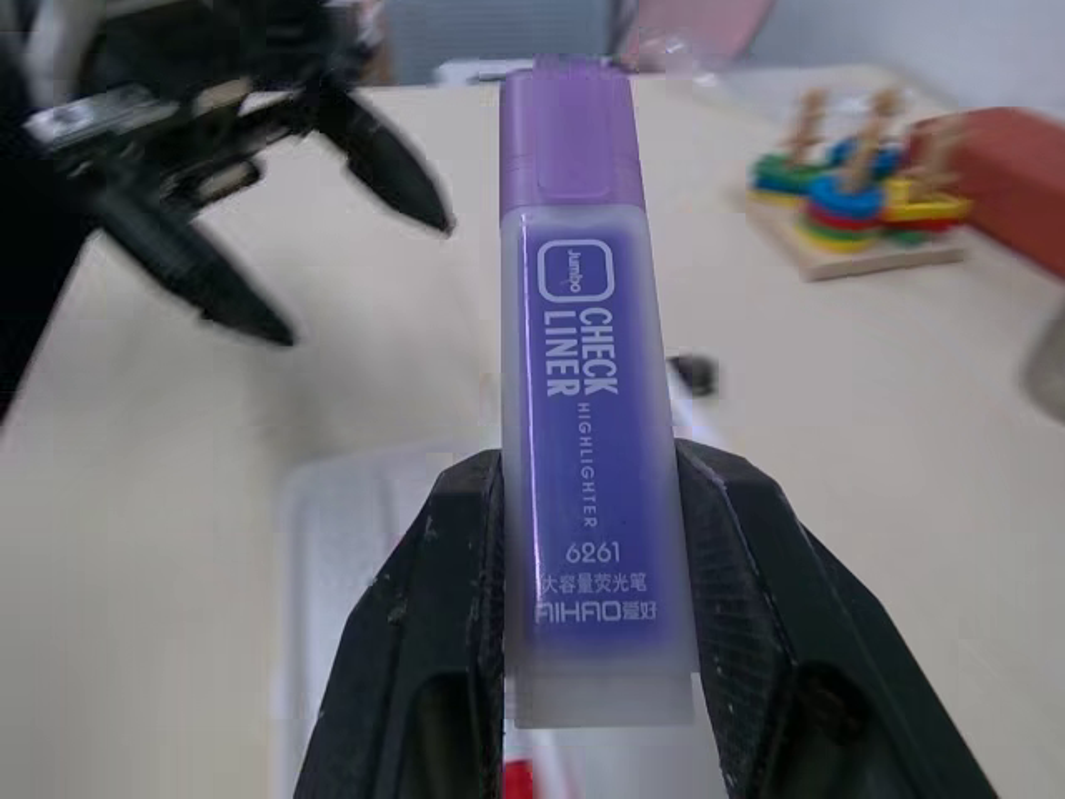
the purple marker depth (centimeters) = 8.0
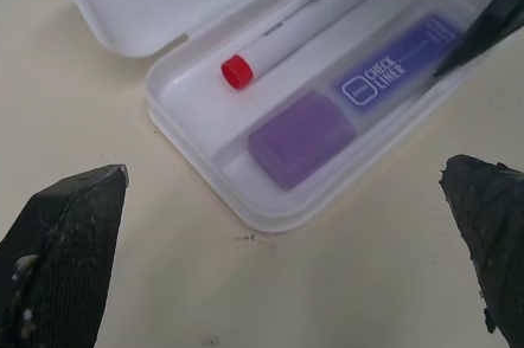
the red marker seen at (292,33) depth (centimeters) = 21.6
